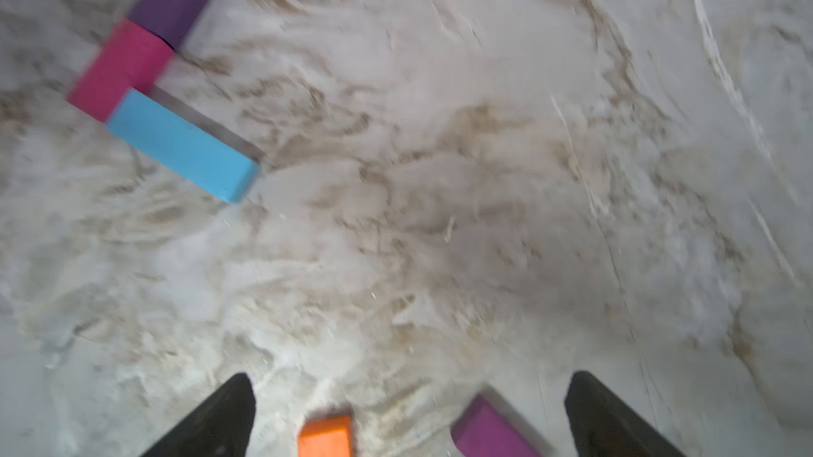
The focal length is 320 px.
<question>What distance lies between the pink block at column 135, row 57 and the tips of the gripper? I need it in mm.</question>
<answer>Roughly 248 mm.</answer>
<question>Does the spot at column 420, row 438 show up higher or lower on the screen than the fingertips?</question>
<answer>The spot at column 420, row 438 is lower in the picture.</answer>
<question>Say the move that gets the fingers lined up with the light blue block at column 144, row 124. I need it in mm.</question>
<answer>The offset is 166 mm to the left and 40 mm up.</answer>
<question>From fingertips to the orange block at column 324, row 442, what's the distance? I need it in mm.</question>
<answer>I estimate 126 mm.</answer>
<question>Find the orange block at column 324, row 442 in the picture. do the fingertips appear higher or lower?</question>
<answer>The fingertips are higher in the picture.</answer>
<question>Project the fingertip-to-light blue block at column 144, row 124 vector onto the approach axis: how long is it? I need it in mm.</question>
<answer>Approximately 135 mm.</answer>
